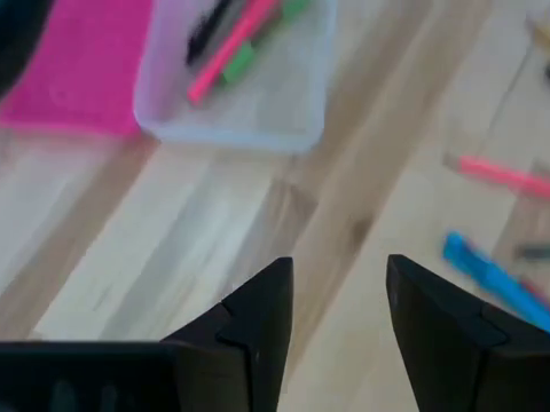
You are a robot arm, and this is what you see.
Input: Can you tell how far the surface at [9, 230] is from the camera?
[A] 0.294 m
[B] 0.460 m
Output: A
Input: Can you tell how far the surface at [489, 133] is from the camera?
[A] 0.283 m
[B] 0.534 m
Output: A
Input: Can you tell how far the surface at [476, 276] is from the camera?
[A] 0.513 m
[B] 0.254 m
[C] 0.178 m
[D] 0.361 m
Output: B
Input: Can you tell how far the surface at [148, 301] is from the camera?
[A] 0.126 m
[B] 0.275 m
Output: B
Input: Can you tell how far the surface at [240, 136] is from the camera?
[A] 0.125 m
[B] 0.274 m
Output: B
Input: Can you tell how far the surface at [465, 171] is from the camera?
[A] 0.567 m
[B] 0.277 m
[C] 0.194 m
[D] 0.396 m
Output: B
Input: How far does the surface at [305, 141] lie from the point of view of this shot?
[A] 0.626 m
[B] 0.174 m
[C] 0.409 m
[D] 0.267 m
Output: D
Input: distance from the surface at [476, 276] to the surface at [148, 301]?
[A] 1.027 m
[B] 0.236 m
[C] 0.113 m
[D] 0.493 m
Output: B
